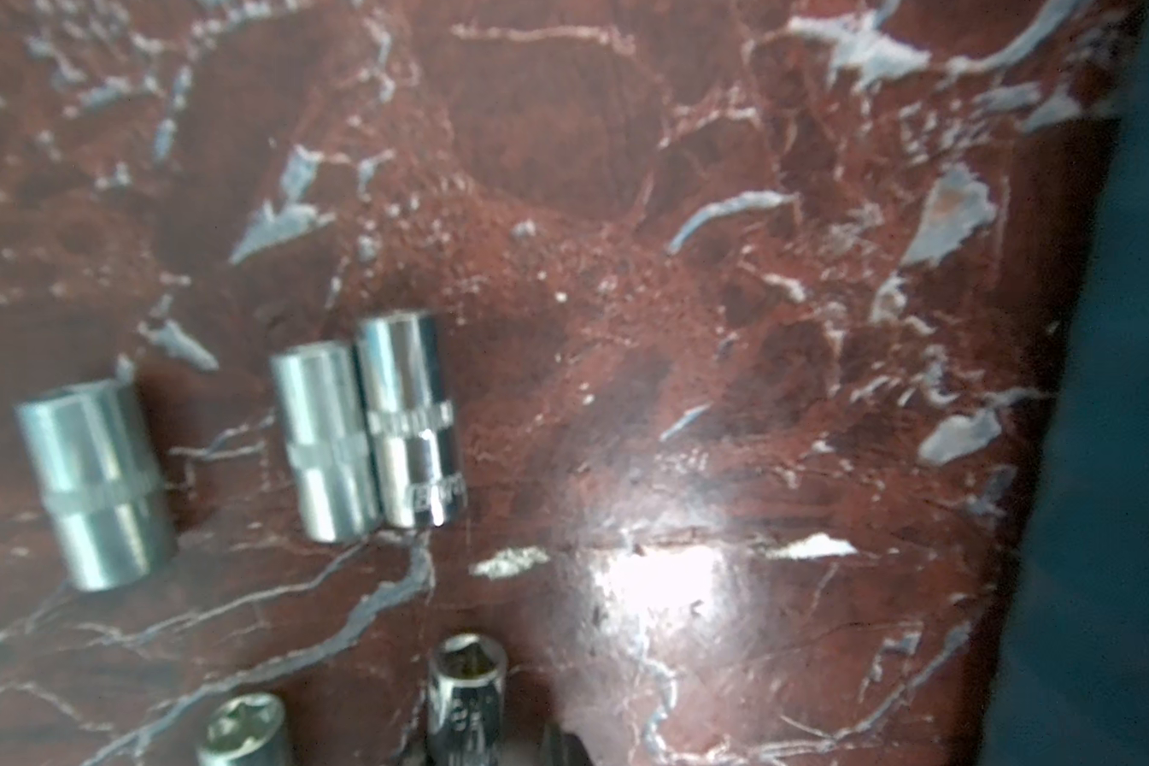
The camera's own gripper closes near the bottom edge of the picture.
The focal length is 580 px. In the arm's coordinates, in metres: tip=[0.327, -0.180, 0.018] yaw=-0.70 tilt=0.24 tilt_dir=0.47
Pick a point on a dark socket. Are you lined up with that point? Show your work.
Dark socket: at (466, 739)
Going straight down, the gripper lands at: (492, 758)
Gap right in the image ≈ -0.005 m
Gap up in the image ≈ 0.009 m
Image right, in the arm's axes = (cos(yaw), sin(yaw)) = (cos(-0.70), sin(-0.70)) = (0.765, -0.644)
Image up, in the arm's axes = (-sin(yaw), cos(yaw)) = (0.644, 0.765)
Move = gap right * image right + gap up * image up = -0.005 * (0.765, -0.644) + 0.009 * (0.644, 0.765) = (0.002, 0.010) m
Goal = tip + move = (0.327, -0.180) + (0.002, 0.010) = (0.329, -0.170) m
Length of the move = sqrt(0.002^2 + 0.010^2) = 0.010 m
Lined up (within 0.02 m)? 0.010 < 0.02, so yes
